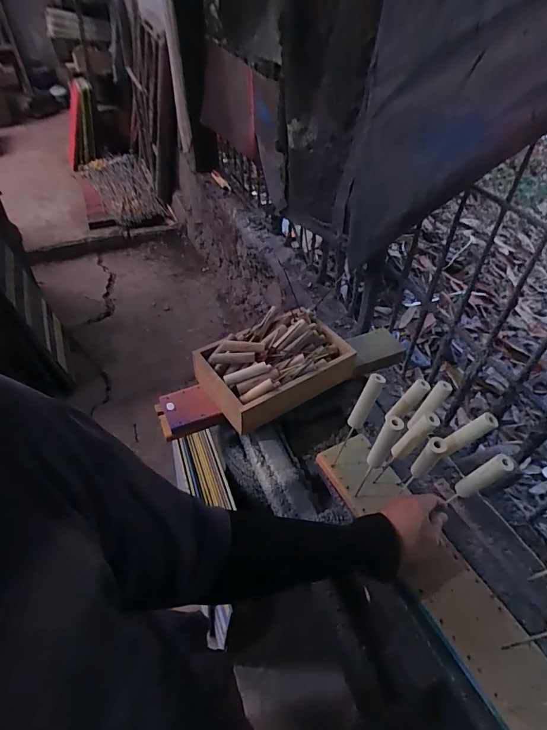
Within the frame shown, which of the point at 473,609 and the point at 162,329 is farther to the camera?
the point at 162,329

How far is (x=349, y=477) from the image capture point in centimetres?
60.1

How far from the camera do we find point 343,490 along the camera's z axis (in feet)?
1.893

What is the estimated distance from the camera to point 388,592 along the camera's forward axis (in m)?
0.531

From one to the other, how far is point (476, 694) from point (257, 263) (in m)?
1.910

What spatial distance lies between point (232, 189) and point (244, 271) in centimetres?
59.7

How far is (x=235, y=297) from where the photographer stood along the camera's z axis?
2.332m

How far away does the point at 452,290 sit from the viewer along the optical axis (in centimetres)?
268.7

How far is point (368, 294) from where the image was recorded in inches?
57.13

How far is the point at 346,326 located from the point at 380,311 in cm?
78.2

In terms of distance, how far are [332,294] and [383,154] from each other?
76.7 cm

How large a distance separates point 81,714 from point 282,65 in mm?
1619

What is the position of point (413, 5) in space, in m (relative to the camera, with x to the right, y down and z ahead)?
(0.271, -0.698, 0.777)

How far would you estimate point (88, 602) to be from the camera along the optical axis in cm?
22.0

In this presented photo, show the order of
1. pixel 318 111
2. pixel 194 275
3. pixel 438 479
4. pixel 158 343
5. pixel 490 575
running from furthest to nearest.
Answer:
pixel 194 275 → pixel 158 343 → pixel 318 111 → pixel 438 479 → pixel 490 575

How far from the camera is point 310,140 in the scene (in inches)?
54.73

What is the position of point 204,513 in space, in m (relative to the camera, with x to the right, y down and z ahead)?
(-0.069, 0.150, 0.405)

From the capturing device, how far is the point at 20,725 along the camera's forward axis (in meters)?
0.182

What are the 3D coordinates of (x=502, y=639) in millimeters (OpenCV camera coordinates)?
(264, 317, 461)

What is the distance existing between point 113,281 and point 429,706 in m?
2.665

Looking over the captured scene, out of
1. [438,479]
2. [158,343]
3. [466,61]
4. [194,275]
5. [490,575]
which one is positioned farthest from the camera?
[194,275]

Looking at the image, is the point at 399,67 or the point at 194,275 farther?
the point at 194,275

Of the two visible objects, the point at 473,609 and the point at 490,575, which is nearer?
the point at 473,609
